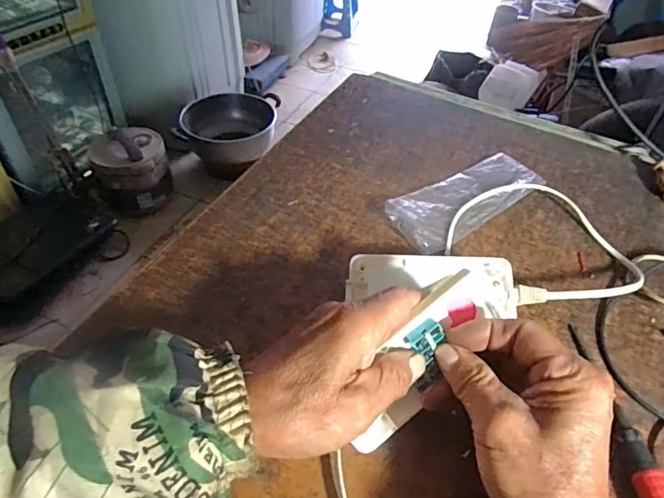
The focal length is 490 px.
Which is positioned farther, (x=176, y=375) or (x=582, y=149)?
(x=582, y=149)

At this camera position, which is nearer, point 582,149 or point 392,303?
point 392,303

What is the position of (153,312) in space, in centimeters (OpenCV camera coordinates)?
(-13.5, 4.8, 37.2)

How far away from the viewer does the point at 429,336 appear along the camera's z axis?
297 mm

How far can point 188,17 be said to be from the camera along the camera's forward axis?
1563 mm

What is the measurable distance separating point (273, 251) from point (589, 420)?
26.7cm

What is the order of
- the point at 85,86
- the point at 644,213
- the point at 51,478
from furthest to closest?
1. the point at 85,86
2. the point at 644,213
3. the point at 51,478

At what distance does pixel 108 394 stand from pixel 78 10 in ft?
4.914

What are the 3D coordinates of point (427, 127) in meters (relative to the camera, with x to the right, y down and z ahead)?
(0.110, -0.141, 0.568)

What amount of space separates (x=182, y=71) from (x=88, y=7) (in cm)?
32.5

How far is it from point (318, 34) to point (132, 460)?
263.8cm

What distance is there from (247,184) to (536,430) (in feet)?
1.103

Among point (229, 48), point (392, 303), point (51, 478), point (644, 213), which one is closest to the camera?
point (51, 478)

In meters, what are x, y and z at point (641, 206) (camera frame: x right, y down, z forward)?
(0.318, -0.044, 0.503)

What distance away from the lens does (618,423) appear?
1.068ft

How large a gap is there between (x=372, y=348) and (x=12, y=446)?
179 millimetres

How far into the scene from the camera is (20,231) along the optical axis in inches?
52.38

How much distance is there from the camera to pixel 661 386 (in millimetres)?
360

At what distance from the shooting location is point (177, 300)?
384 mm

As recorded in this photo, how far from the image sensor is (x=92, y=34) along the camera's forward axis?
1.445 metres

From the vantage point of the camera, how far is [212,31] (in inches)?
66.71

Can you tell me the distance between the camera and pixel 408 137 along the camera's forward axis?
553 mm

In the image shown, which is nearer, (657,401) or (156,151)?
(657,401)
